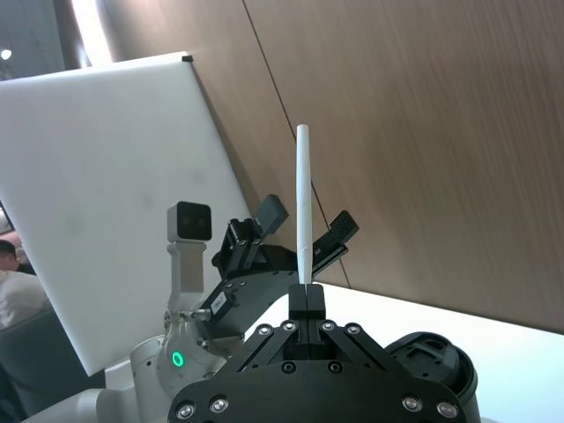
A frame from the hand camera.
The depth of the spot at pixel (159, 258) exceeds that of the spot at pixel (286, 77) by 9 in.
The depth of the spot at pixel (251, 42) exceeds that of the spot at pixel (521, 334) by 10 in.
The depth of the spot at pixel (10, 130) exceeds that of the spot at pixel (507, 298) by 10 in.
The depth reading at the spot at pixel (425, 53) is 16 in.
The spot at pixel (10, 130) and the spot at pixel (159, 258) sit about 16 in from each other.
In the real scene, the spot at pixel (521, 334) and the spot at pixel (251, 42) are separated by 26 in, point to point.
